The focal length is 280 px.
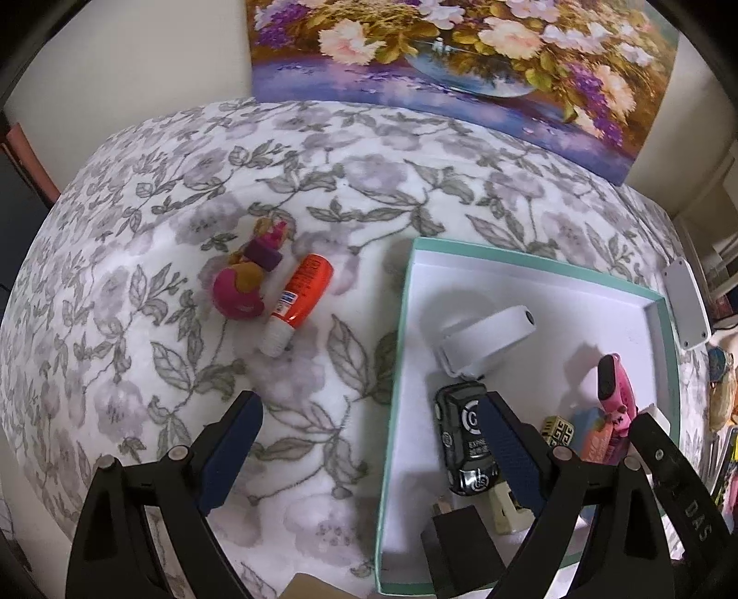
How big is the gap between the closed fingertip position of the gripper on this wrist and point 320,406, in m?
0.06

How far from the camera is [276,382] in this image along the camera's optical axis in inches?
7.08

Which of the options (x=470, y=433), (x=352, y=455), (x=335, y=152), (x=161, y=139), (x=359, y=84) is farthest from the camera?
(x=161, y=139)

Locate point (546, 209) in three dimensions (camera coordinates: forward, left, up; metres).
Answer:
(0.241, -0.189, 0.113)

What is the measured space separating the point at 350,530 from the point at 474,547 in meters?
0.08

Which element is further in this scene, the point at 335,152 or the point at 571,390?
the point at 335,152

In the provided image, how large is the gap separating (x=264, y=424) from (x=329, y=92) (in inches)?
16.14

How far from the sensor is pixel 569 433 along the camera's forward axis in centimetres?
14.6

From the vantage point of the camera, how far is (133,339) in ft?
0.61

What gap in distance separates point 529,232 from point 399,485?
9.49 inches

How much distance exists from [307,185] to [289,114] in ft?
0.56

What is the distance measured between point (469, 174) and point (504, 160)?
0.07 m

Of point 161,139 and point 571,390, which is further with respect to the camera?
point 161,139

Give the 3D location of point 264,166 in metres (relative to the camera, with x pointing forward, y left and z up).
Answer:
(0.259, 0.110, 0.162)

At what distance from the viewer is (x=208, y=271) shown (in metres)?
0.21

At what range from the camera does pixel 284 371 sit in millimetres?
183

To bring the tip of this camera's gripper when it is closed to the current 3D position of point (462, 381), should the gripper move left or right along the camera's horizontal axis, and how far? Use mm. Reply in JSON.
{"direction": "right", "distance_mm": 63}

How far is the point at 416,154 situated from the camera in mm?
264

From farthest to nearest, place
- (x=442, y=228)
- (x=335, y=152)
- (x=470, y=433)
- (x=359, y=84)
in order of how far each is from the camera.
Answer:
(x=359, y=84)
(x=335, y=152)
(x=442, y=228)
(x=470, y=433)

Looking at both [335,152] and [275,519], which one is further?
[335,152]

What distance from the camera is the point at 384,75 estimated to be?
27.0cm

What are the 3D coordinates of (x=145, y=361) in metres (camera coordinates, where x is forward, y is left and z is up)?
(0.181, 0.185, -0.038)

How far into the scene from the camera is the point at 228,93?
33.8cm

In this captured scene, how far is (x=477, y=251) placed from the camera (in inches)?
7.43

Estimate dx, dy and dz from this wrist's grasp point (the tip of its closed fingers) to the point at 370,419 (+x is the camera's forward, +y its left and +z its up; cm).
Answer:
(4.2, -0.2, -3.1)

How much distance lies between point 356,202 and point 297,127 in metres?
0.16

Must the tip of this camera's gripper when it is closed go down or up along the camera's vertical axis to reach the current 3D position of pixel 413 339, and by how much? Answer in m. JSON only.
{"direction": "up", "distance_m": 0.020}
